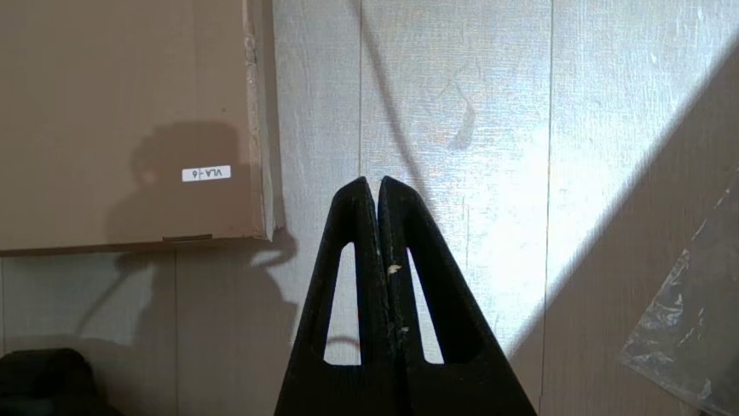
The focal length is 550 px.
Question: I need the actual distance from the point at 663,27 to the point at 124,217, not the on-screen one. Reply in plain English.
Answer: Looks like 65.7 cm.

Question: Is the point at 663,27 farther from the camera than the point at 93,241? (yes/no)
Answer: Yes

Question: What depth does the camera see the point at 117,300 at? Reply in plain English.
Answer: I'd estimate 62.9 cm.

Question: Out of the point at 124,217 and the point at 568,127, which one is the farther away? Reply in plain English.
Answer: The point at 568,127 is further away.

